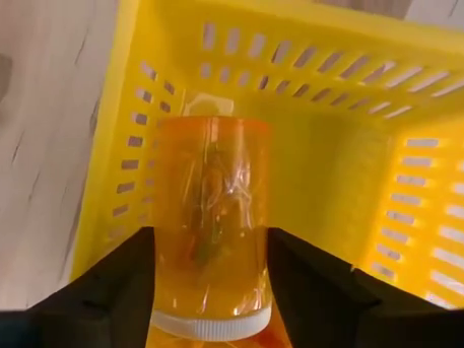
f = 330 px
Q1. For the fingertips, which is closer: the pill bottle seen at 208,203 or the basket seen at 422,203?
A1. the pill bottle

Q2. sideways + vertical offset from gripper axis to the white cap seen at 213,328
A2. 0.2 cm left, then 1.5 cm down

